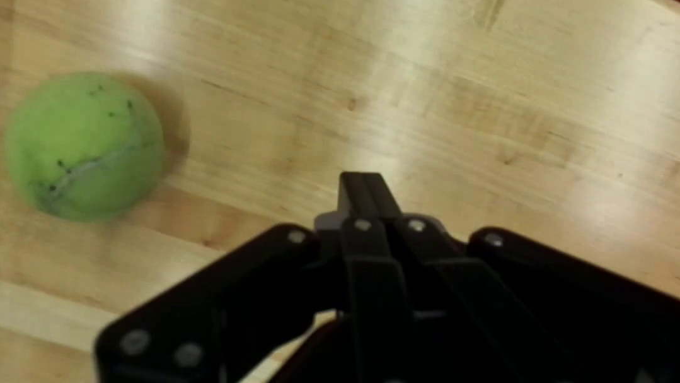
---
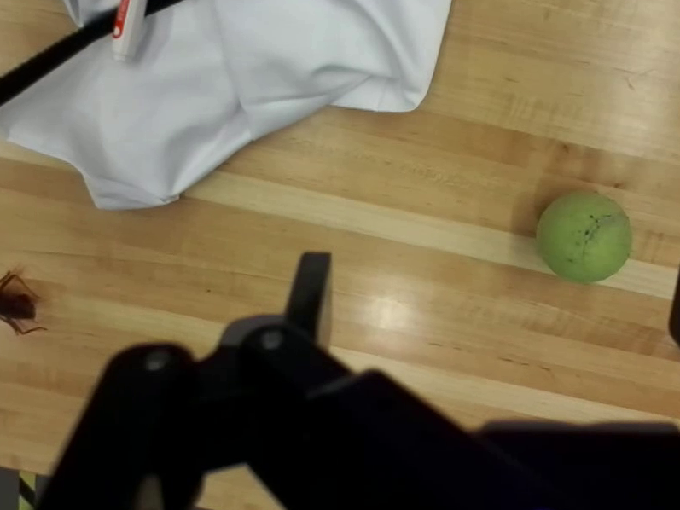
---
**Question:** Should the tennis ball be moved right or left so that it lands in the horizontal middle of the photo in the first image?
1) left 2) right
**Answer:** 2

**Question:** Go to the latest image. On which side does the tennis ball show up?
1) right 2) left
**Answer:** 1

